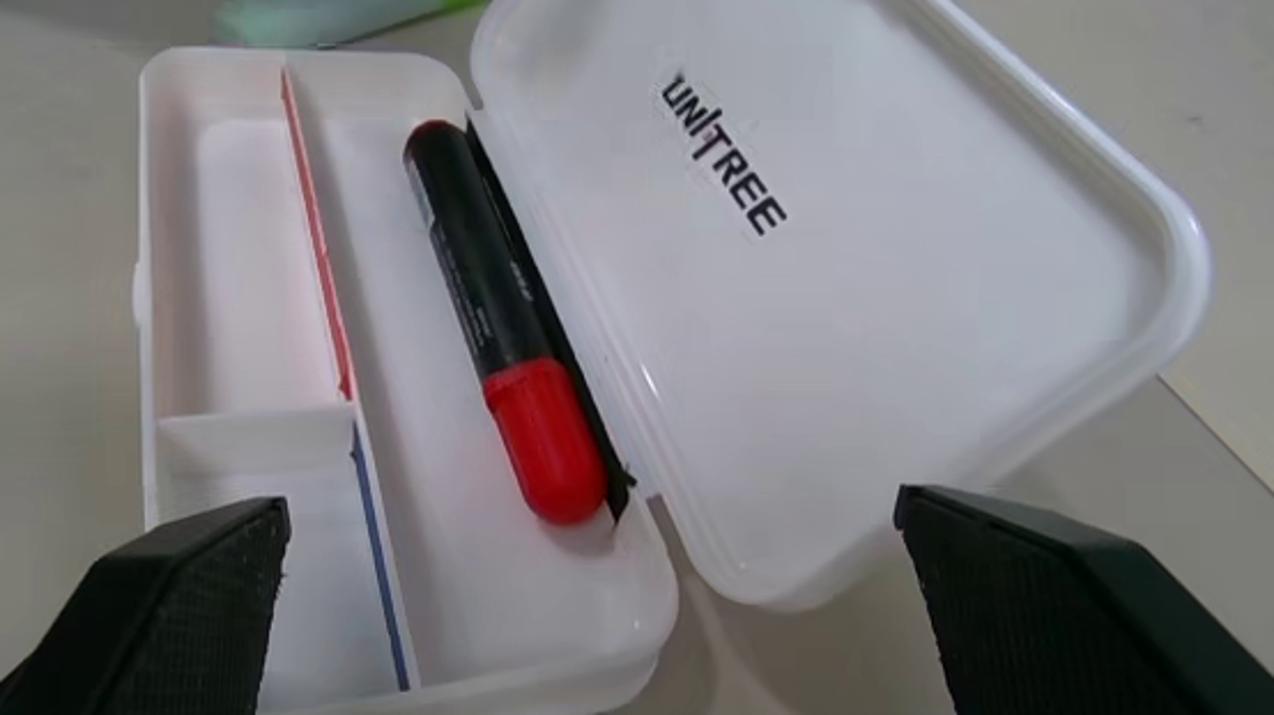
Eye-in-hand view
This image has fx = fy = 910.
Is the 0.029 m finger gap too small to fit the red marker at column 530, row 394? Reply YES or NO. NO
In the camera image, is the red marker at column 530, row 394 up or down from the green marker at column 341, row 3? down
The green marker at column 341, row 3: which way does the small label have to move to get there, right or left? left
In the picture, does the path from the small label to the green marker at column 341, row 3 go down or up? up
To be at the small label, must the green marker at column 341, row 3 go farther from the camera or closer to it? closer
